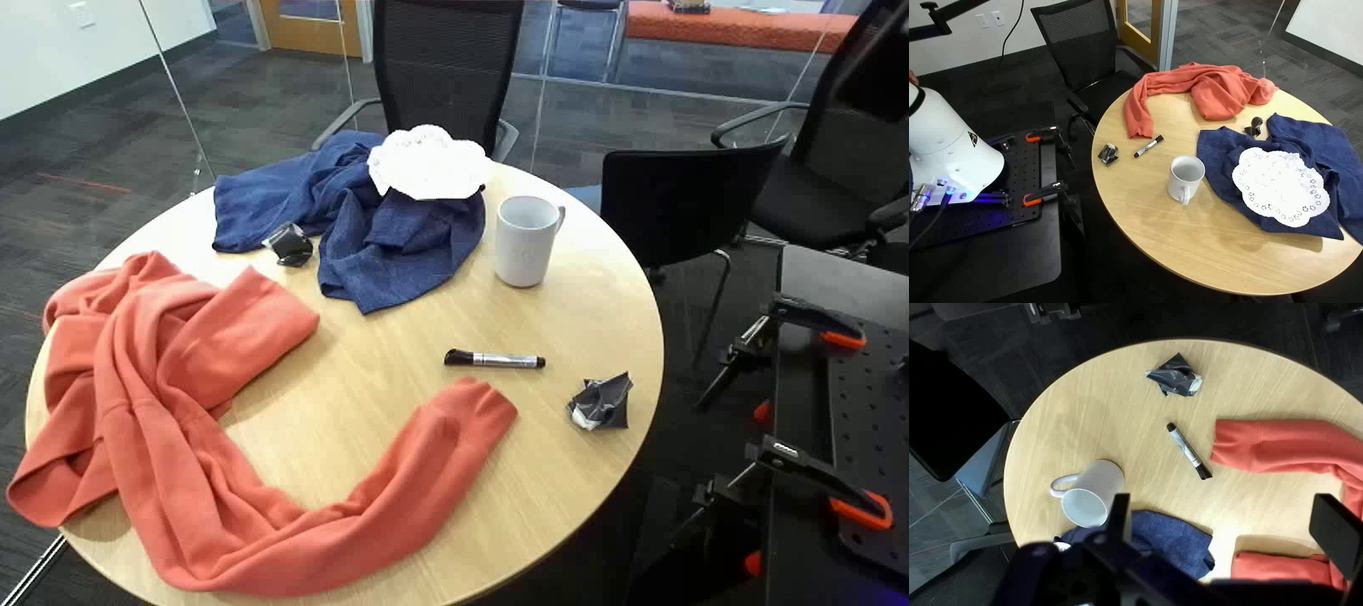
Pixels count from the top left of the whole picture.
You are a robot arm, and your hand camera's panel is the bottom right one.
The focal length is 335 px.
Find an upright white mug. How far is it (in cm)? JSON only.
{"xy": [1104, 480], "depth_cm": 64.6}
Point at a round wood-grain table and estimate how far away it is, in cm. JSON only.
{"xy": [1109, 412], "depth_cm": 64.2}
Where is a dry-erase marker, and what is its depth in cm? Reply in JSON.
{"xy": [1187, 449], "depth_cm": 63.7}
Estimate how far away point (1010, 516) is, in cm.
83.1
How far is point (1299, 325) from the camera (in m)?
1.192
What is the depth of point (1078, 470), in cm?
72.3
